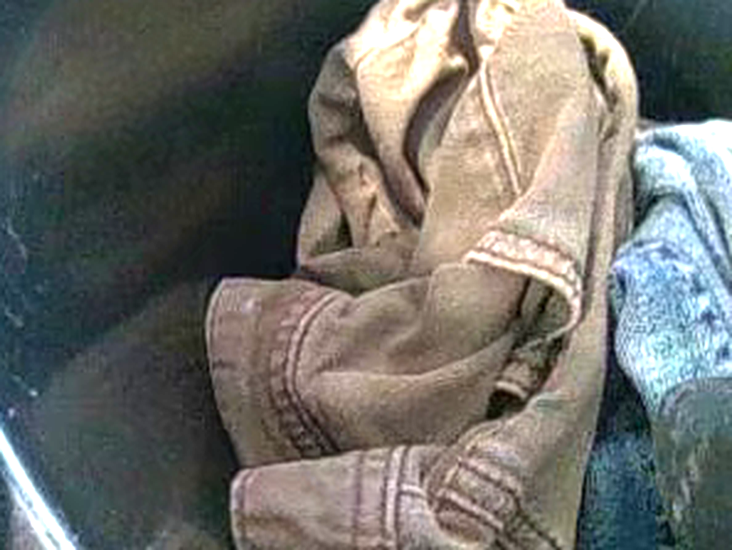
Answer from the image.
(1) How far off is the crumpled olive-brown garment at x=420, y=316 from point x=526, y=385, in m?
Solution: 0.029
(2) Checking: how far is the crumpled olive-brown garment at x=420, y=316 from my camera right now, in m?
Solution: 0.232
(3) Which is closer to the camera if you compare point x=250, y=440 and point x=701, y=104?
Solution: point x=250, y=440
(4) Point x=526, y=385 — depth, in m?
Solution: 0.221
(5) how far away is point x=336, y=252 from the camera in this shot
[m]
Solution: 0.270
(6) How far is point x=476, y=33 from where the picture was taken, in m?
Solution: 0.262
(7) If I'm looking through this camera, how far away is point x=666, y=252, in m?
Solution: 0.255
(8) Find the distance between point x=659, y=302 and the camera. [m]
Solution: 0.249
